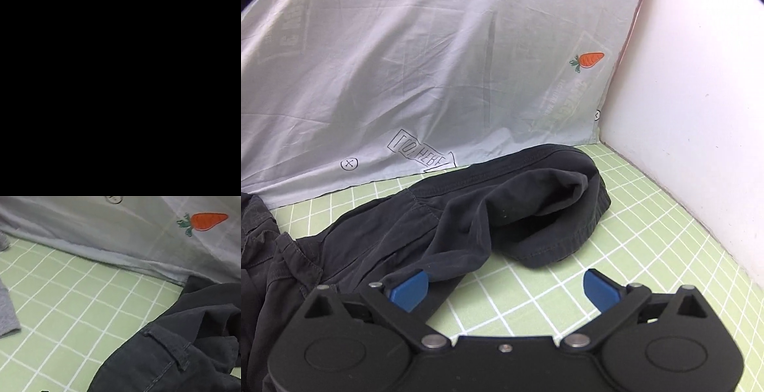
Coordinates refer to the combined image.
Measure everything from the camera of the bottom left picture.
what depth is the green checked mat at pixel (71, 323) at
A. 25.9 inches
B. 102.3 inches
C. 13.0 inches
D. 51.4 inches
C.
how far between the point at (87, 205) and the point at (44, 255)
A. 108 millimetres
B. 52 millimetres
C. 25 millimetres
A.
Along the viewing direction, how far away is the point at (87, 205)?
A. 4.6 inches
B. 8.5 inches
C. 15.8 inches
C.
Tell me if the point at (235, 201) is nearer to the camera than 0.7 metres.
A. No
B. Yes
B.
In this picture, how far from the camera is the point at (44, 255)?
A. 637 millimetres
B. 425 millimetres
B.
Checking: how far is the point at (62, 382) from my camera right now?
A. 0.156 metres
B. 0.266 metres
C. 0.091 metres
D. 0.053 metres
B.
